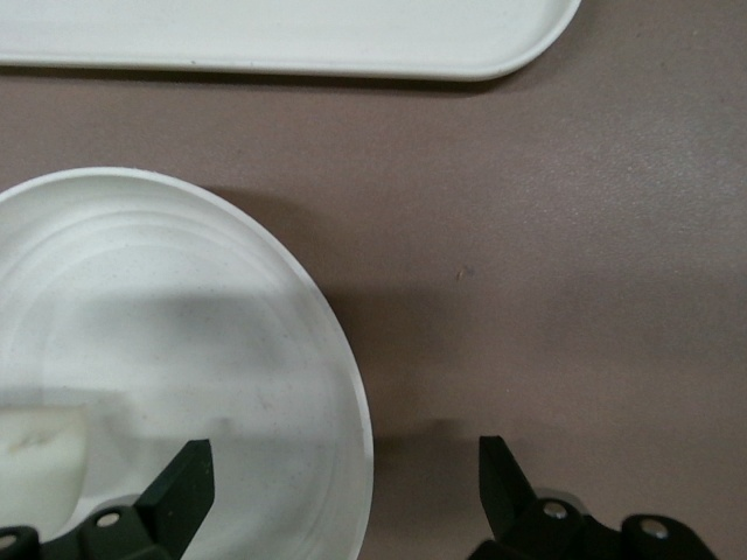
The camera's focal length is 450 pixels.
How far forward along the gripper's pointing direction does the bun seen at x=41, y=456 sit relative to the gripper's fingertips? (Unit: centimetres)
Ignoring sideways offset, the bun seen at x=41, y=456 is ahead of the fingertips along the gripper's axis by 2.1 cm.
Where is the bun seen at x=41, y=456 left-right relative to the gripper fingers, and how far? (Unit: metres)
The lateral shift required before the jaws line up with the bun seen at x=41, y=456 is 0.128 m left.
